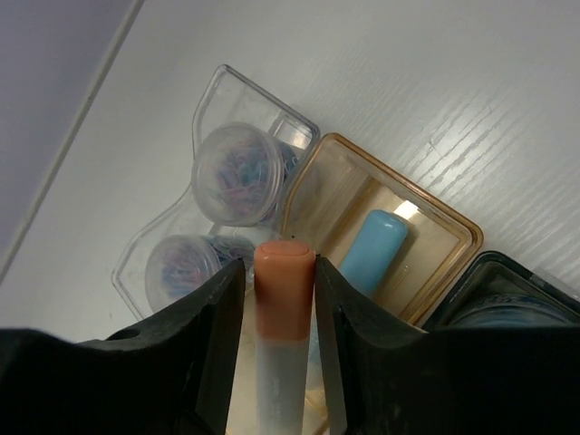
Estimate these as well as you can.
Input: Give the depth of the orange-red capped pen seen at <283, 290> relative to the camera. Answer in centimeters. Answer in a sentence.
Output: From the viewpoint of this photo, the orange-red capped pen seen at <283, 290> is 13.7 cm away.
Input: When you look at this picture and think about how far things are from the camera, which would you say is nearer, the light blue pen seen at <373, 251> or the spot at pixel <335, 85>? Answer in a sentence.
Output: The light blue pen seen at <373, 251> and the spot at pixel <335, 85> differ in depth, and the closer of them is the light blue pen seen at <373, 251>.
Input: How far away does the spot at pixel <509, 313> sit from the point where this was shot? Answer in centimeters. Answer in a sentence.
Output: In camera coordinates, the spot at pixel <509, 313> has a depth of 12.2 cm.
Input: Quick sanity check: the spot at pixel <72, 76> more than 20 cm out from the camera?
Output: Yes
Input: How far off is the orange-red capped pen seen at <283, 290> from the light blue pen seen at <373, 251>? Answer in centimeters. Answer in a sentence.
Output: The orange-red capped pen seen at <283, 290> lies at a distance from the light blue pen seen at <373, 251> of about 7.6 cm.
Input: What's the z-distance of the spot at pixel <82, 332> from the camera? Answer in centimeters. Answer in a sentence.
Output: From where the picture was taken, the spot at pixel <82, 332> is about 36.6 cm away.
